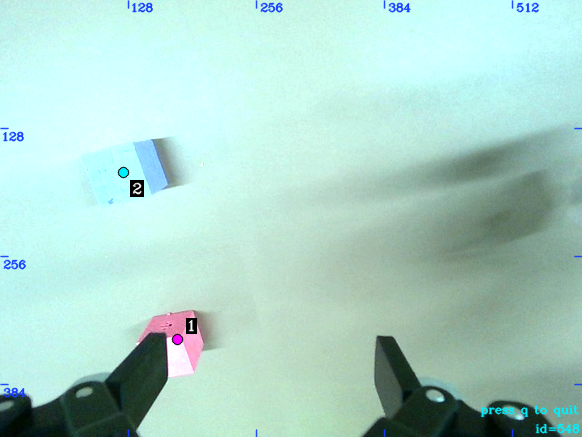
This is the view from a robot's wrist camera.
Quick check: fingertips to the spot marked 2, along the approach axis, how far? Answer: approx. 225 mm
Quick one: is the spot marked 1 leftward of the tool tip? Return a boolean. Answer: true
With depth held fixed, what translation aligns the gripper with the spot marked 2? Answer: 175 mm left, 97 mm up
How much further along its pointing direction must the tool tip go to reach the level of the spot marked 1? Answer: approx. 271 mm
